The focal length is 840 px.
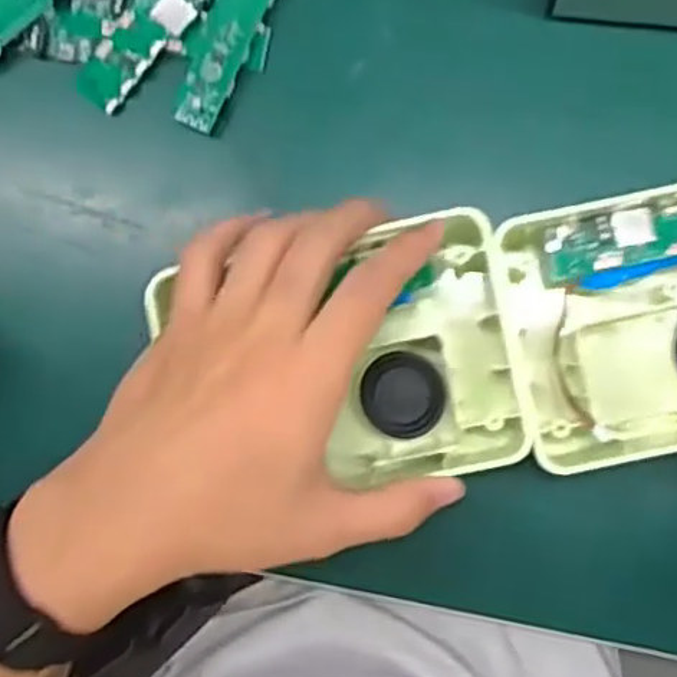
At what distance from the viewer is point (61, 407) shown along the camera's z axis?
461mm

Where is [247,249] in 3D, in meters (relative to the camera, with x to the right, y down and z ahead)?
(-0.033, -0.034, 0.327)

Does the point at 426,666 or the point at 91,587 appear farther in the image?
the point at 426,666

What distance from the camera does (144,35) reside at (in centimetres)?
39.7

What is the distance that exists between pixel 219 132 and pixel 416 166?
91mm

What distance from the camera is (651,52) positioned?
370 millimetres

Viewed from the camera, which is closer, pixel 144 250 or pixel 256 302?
pixel 256 302

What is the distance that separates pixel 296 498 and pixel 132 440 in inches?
2.45

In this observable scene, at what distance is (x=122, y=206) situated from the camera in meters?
0.41

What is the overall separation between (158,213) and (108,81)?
0.06 metres

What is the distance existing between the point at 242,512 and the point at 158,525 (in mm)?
29

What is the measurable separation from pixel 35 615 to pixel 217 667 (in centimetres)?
17.1

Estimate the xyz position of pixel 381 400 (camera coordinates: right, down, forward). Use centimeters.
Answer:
(2.1, 2.8, 37.6)

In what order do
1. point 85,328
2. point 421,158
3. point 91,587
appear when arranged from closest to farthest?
1. point 91,587
2. point 421,158
3. point 85,328

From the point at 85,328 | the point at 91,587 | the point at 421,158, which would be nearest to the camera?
the point at 91,587

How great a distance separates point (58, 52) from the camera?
0.41 m

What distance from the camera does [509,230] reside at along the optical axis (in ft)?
1.09

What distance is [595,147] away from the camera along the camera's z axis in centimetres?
38.0

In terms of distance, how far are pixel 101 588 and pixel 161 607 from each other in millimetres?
35

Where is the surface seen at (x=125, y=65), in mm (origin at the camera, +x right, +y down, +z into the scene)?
(-94, -124, 398)

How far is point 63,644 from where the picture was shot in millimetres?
305

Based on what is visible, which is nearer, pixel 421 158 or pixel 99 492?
pixel 99 492

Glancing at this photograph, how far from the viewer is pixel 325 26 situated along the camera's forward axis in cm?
39.4
